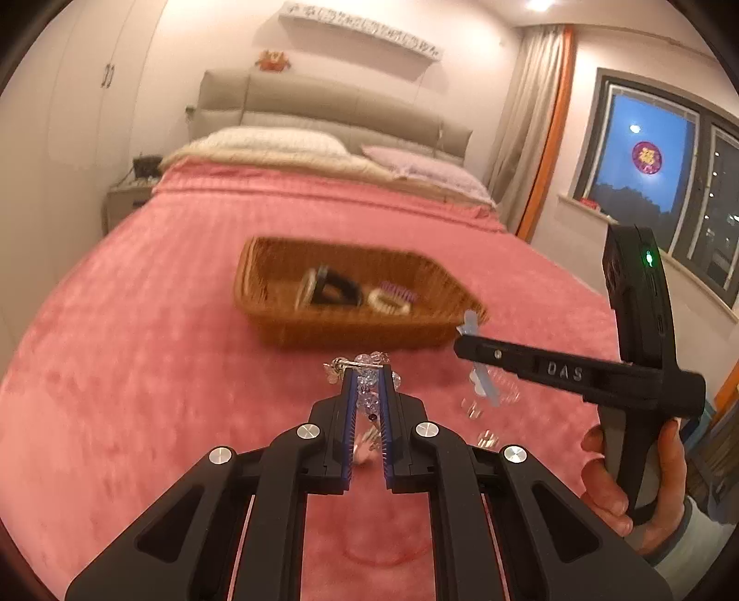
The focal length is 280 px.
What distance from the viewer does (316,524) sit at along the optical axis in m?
0.144

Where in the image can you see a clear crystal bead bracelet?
(364, 391)

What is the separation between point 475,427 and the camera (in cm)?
24.8

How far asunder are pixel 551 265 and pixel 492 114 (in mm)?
1738

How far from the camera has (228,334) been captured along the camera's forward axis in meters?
0.276

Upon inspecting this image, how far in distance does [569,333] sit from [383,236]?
50.3 centimetres

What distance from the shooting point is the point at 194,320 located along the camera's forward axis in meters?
0.276

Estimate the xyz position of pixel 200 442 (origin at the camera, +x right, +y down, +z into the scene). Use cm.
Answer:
(-12.6, 10.2, 16.7)

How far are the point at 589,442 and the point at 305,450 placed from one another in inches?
6.64

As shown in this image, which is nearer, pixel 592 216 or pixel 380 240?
pixel 380 240

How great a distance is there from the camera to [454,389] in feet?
0.954

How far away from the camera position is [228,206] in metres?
0.660

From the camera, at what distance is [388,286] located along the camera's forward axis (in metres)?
0.378

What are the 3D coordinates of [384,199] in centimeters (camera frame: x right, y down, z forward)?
(6.2, -43.7, 111.2)

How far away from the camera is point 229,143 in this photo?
36.45 inches

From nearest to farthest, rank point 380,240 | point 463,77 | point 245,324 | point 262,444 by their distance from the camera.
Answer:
point 262,444, point 245,324, point 380,240, point 463,77

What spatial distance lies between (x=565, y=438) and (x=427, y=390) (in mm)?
186

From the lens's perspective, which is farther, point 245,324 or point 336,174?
point 336,174
